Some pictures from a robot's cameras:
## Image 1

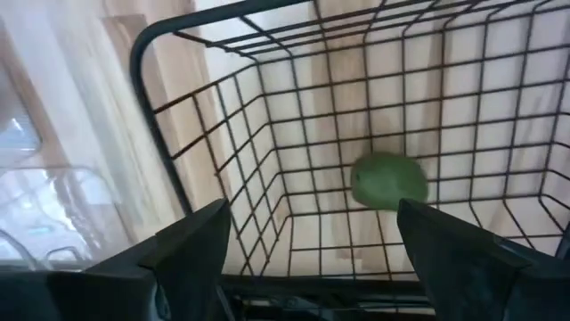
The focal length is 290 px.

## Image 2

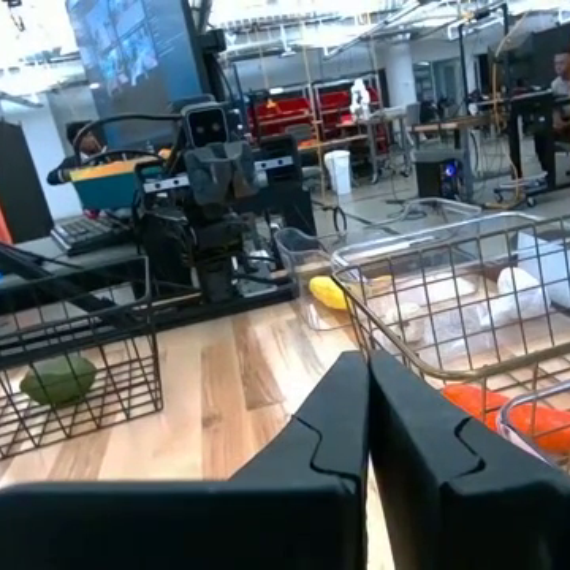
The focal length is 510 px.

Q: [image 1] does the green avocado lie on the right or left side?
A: Right
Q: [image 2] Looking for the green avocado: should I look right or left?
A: Left
